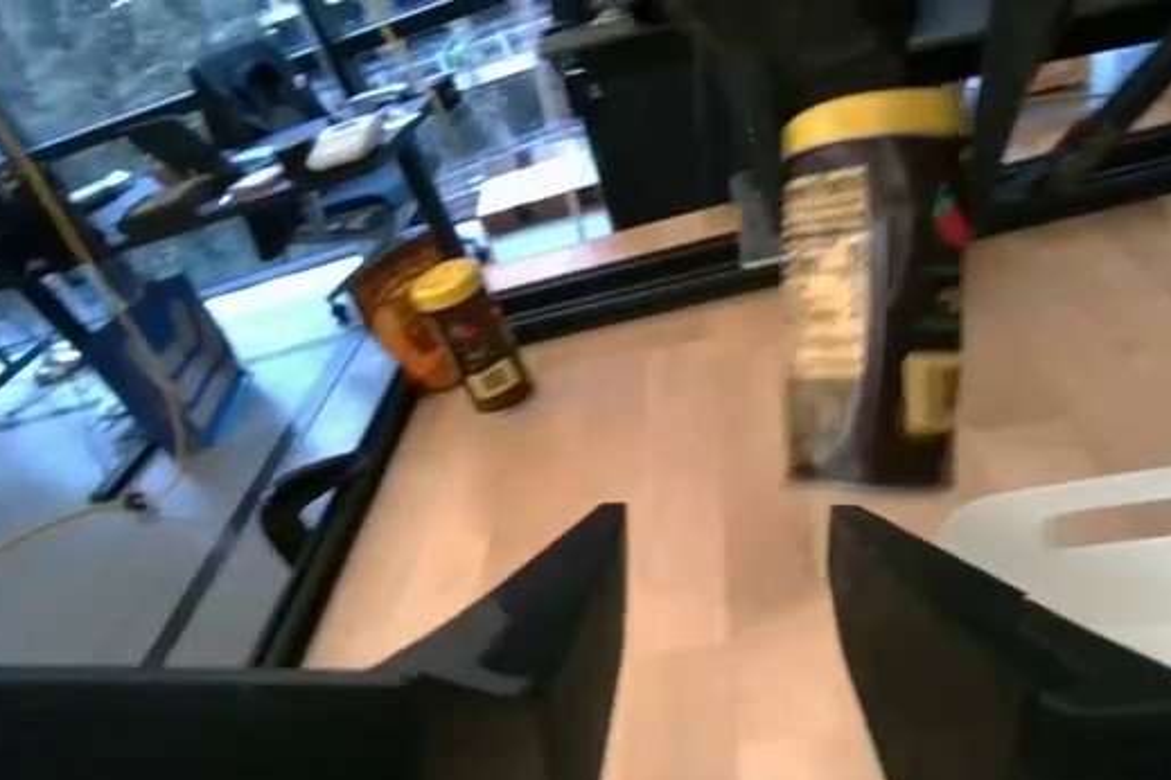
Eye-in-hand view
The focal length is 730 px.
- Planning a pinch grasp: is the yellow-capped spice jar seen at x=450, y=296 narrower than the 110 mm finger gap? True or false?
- True.
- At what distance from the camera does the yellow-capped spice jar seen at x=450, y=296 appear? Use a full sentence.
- Along the camera's viewing axis, the yellow-capped spice jar seen at x=450, y=296 is 488 mm out.
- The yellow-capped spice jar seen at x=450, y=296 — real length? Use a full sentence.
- A ruler laid along the yellow-capped spice jar seen at x=450, y=296 would read about 113 mm.
